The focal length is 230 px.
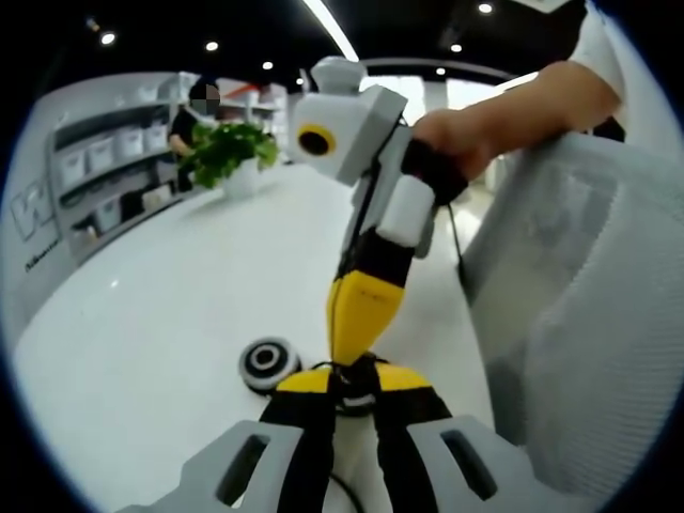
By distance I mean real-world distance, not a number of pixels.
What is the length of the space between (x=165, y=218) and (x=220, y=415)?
92.2cm

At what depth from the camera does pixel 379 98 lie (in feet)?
0.363

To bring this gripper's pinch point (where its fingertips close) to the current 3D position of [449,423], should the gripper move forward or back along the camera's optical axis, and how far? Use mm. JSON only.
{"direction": "back", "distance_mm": 63}

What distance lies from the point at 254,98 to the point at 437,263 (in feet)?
12.448

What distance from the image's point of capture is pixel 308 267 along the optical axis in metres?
0.265

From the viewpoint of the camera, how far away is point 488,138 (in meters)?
0.140

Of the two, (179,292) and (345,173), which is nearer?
(345,173)

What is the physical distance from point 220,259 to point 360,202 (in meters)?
0.255

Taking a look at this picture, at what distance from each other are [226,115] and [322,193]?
3.256m

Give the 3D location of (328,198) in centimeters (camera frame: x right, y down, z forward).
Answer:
(-5.0, -16.0, 54.8)

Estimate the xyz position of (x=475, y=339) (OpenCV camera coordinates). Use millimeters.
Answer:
(99, 60, 152)

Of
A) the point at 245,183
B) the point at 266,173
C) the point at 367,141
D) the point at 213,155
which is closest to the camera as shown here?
the point at 367,141

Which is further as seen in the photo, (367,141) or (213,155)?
(213,155)

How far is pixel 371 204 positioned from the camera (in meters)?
0.118

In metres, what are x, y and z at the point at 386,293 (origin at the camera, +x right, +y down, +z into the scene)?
(0.017, 0.014, 0.101)

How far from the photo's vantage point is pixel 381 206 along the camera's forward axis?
0.105 m

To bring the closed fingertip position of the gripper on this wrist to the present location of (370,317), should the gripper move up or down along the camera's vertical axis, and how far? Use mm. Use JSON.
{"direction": "up", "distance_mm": 33}

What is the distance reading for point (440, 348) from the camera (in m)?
0.150

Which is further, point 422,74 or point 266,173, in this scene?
point 422,74

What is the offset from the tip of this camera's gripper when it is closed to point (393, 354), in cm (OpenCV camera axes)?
(2.9, 0.7, 3.6)

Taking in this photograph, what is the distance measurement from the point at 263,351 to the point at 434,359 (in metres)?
0.118

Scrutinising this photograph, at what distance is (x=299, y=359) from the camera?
15.3 centimetres

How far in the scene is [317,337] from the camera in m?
0.172

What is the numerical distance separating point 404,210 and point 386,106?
7.2 cm

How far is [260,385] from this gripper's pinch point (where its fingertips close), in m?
0.059

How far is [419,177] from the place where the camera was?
0.361 ft

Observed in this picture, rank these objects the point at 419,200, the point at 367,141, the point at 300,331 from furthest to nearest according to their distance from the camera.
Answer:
the point at 300,331 → the point at 367,141 → the point at 419,200
